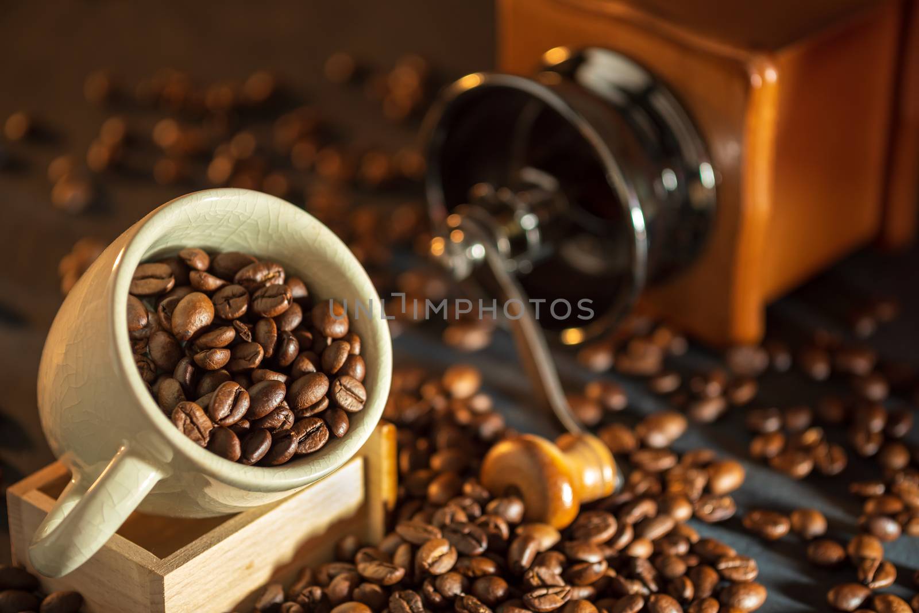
Q: teleop here, will the cup rim fit between the pads at 1 inch open? Write 1 for yes and 0 for no.
A: 0
Q: Give me the depth of the grinder crank handle at [524, 330]. [inches]
A: about 19.2 inches
Q: Quick question, how long is the white ceramic cup in inches?
A: about 4.3 inches
Q: What's the camera's distance to the white ceramic cup in inches?
A: about 14.4 inches
Q: Can you estimate how wide the white ceramic cup actually is in inches?
A: about 3.0 inches
Q: how far is it the white ceramic cup at [131, 415] to the grinder crank handle at [524, 330]
[inches]
A: about 6.3 inches
Q: Quick one: depth of the cup rim in inches?
A: about 14.3 inches
